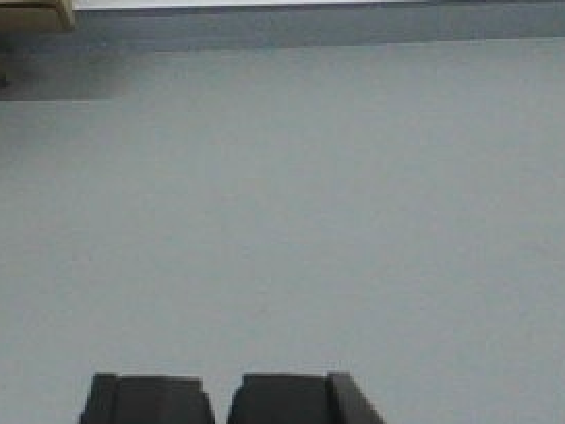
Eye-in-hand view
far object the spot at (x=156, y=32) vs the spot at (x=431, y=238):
spot at (x=156, y=32)
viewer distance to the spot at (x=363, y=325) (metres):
1.55
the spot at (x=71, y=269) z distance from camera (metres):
1.66
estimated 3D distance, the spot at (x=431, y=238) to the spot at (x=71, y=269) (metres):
0.60
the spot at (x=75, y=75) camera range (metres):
2.25
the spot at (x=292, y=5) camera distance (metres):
2.32
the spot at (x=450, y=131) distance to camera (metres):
2.06
